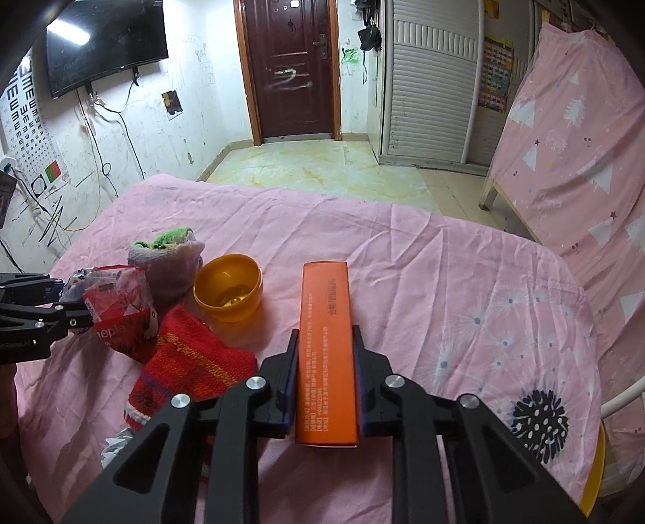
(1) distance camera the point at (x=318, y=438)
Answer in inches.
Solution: 3.0 in
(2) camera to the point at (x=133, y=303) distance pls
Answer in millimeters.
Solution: 101 mm
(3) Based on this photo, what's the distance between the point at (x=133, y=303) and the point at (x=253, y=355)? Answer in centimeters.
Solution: 7.1 cm
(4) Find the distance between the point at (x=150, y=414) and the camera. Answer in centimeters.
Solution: 7.5 cm
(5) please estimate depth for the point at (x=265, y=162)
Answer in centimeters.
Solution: 194.8 cm
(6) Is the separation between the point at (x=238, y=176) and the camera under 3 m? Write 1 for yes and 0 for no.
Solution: 1
